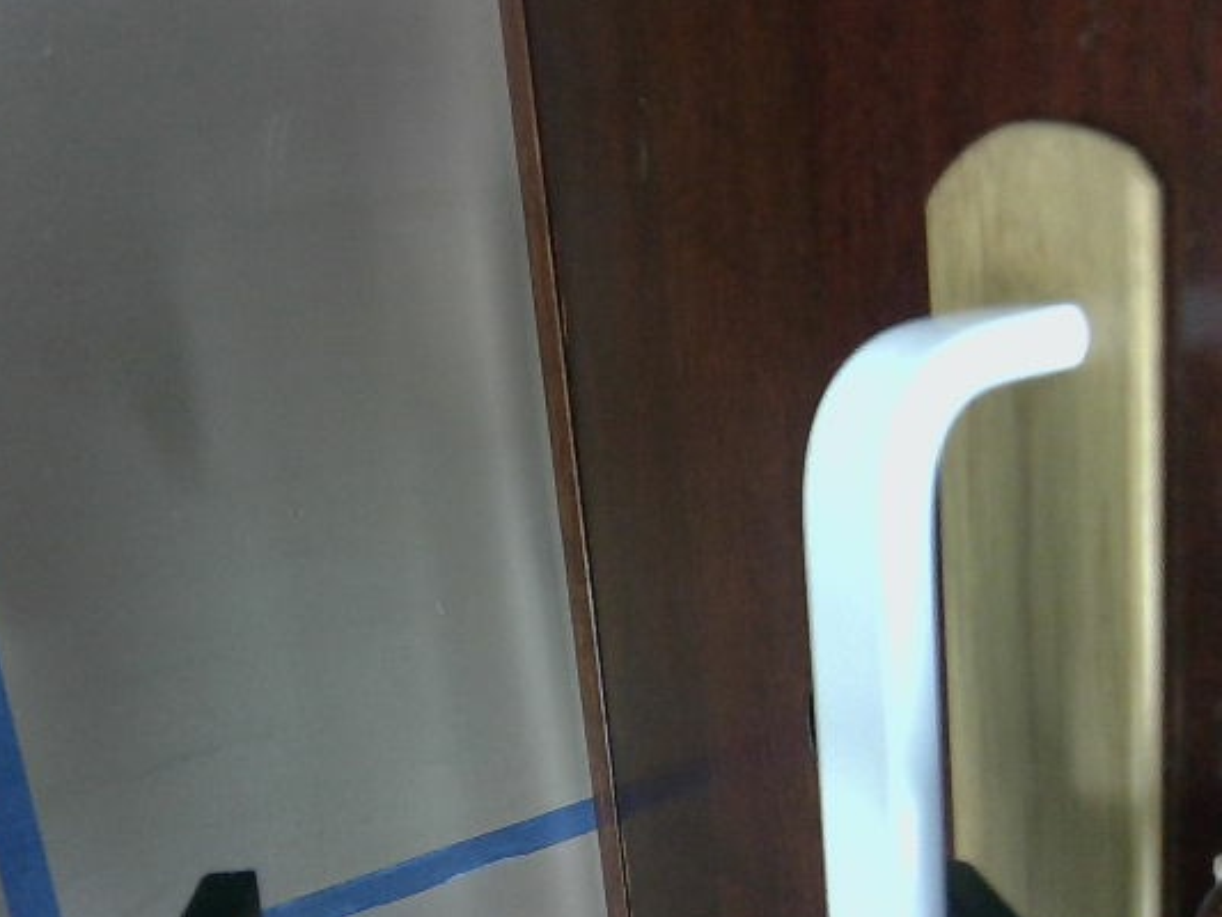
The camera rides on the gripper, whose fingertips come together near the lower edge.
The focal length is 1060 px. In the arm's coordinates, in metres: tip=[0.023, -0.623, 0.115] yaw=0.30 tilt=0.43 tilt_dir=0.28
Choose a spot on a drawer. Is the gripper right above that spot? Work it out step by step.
Drawer: at (718, 530)
Where the gripper would land: (353, 693)
Gap right in the image: about 0.054 m
Gap up in the image: about 0.045 m
Image right, in the arm's axes = (cos(yaw), sin(yaw)) = (cos(0.30), sin(0.30)) = (0.955, 0.296)
Image up, in the arm's axes = (-sin(yaw), cos(yaw)) = (-0.296, 0.955)
Move = gap right * image right + gap up * image up = 0.054 * (0.955, 0.296) + 0.045 * (-0.296, 0.955) = (0.038, 0.059) m
New position = tip + move = (0.023, -0.623) + (0.038, 0.059) = (0.061, -0.564) m
Length of the move = sqrt(0.038^2 + 0.059^2) = 0.070 m
Lined up (within 0.02 m)? 0.070 >= 0.02, so no
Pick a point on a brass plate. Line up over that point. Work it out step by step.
Brass plate: at (1039, 530)
Where the gripper would land: (353, 693)
Gap right in the image: about 0.040 m
Gap up in the image: about 0.057 m
Image right, in the arm's axes = (cos(yaw), sin(yaw)) = (cos(0.30), sin(0.30)) = (0.955, 0.296)
Image up, in the arm's axes = (-sin(yaw), cos(yaw)) = (-0.296, 0.955)
Move = gap right * image right + gap up * image up = 0.040 * (0.955, 0.296) + 0.057 * (-0.296, 0.955) = (0.021, 0.066) m
New position = tip + move = (0.023, -0.623) + (0.021, 0.066) = (0.044, -0.557) m
Length of the move = sqrt(0.021^2 + 0.066^2) = 0.069 m
Lined up already (within 0.02 m)? 0.069 >= 0.02, so no
